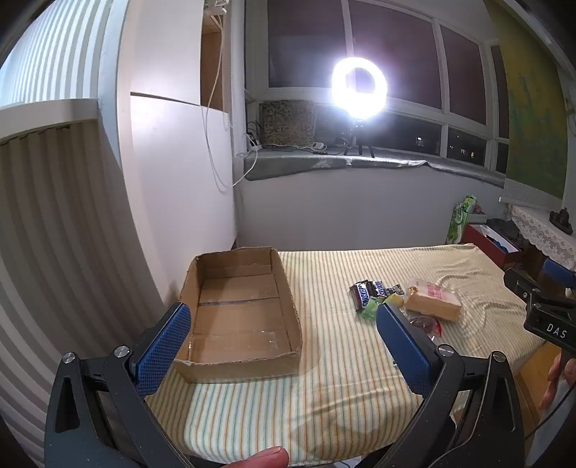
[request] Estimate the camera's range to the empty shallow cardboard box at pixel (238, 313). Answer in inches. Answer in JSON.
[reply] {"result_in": 14.0}
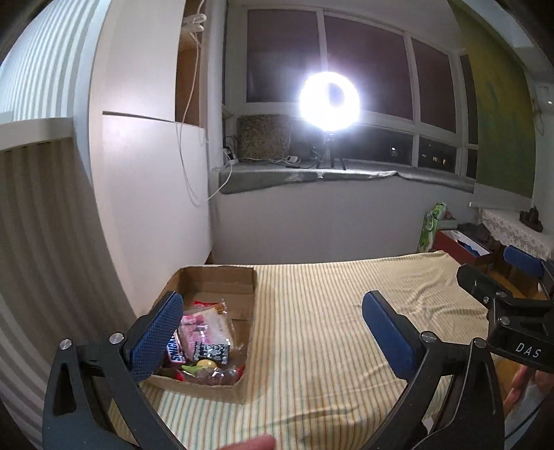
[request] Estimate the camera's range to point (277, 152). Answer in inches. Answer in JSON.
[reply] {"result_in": 56.4}
